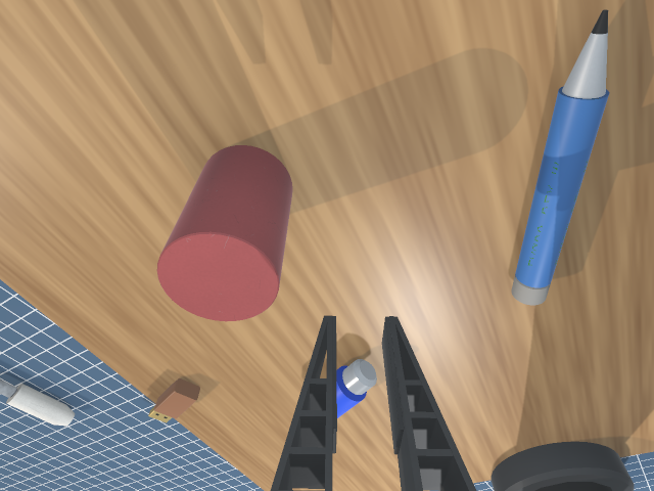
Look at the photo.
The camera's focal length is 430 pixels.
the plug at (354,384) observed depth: 0.221 metres
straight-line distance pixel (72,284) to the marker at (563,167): 0.214 metres
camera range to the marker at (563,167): 0.147 metres
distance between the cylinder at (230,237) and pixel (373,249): 0.085 metres
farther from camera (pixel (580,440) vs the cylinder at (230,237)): Pixel (580,440)
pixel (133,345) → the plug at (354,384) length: 0.119 metres
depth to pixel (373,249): 0.188 metres
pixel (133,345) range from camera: 0.231 metres
